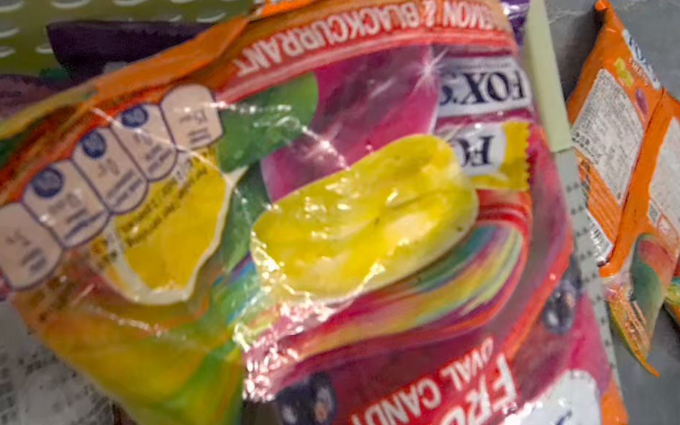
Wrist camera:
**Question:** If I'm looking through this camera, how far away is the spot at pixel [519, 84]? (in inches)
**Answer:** Looks like 5 inches.

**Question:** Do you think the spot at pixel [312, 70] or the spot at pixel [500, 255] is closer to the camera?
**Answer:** That would be the spot at pixel [312, 70].

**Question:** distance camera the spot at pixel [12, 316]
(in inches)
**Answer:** 4 inches or so.

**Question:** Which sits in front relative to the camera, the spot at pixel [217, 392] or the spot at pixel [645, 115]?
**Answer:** The spot at pixel [217, 392] is nearer the lens.

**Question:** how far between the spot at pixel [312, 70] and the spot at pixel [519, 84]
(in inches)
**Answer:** That's roughly 2 inches.

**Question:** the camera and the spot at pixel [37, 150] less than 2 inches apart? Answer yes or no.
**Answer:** No.

